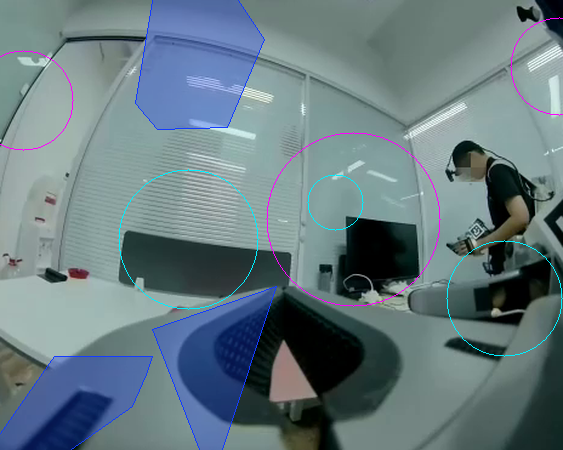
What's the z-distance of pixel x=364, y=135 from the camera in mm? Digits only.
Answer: 1362
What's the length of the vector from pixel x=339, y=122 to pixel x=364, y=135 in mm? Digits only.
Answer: 273
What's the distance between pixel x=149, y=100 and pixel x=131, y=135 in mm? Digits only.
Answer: 263
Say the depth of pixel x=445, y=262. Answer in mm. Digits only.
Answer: 1249
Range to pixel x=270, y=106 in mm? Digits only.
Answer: 1076
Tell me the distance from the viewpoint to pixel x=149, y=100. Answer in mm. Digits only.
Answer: 792
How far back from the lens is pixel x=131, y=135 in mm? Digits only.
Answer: 748
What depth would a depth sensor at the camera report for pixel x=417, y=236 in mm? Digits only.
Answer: 1131
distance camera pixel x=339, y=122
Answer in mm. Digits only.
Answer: 1276
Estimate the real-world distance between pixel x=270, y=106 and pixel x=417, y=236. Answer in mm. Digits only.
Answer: 1367
